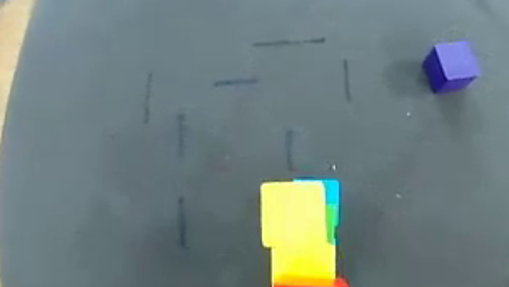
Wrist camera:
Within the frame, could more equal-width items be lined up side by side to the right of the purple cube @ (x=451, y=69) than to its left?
no
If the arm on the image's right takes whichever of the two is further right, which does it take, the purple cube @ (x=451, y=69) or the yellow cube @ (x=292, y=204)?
the purple cube
